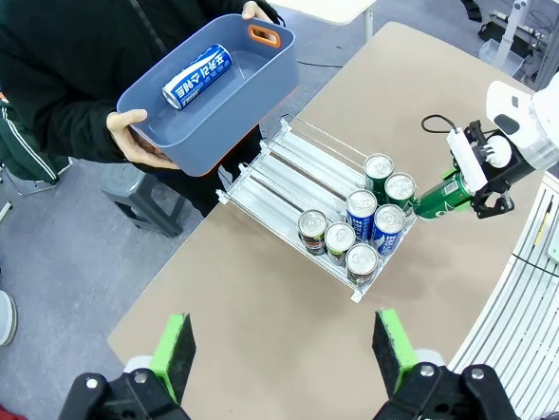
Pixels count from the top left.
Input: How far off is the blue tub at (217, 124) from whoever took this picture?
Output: 49 centimeters.
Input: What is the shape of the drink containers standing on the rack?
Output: Cylindrical
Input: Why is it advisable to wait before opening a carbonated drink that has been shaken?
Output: Waiting allows the gas bubbles to settle, so the drink is less likely to spray out when it is opened.
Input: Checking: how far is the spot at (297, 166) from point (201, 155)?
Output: They're about 30 centimeters apart.
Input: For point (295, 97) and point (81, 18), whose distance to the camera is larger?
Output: Point (295, 97) is more distant.
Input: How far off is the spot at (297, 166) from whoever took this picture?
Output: Depth: 76 centimeters.
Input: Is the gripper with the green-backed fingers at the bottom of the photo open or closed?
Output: The gripper is open, with a wide gap between its two fingers.
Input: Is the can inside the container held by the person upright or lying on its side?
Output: The can is lying on its side.
